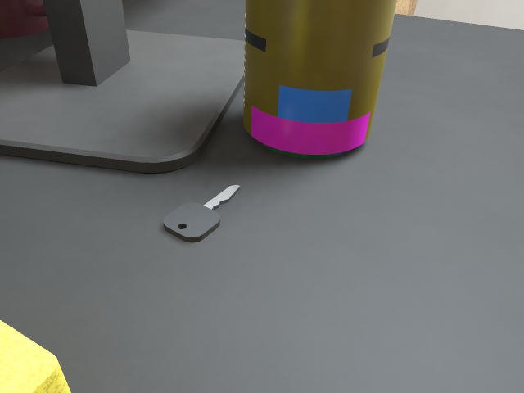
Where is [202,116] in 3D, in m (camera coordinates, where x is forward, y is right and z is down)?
(0.260, -0.036, -0.049)

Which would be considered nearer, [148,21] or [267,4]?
[267,4]

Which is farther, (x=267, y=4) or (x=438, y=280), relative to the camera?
(x=267, y=4)

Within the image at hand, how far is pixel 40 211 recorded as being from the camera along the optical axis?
0.196 metres

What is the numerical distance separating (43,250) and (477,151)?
0.241m

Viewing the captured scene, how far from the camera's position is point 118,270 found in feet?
0.553

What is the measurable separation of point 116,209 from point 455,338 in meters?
0.151

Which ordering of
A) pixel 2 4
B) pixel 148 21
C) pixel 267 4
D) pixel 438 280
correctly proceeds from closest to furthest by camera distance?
pixel 438 280 < pixel 267 4 < pixel 2 4 < pixel 148 21

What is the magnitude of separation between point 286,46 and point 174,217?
0.097 m

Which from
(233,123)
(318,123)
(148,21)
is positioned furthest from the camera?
(148,21)

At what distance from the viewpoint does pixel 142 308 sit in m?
0.154

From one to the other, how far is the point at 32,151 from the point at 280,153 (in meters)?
0.134

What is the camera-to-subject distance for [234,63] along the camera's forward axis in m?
0.340

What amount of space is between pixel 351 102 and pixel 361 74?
0.60 inches

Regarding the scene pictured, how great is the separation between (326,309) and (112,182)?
127 millimetres

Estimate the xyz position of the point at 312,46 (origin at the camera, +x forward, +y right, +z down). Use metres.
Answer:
(0.202, 0.024, -0.071)

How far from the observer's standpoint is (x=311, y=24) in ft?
0.644

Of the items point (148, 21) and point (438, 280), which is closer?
point (438, 280)

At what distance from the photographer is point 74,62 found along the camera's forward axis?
0.931 ft

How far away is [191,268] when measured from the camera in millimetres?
171

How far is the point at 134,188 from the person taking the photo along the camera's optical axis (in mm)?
214

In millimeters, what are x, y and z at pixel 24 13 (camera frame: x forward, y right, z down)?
(403, -223, -172)

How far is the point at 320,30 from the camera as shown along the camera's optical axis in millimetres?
197
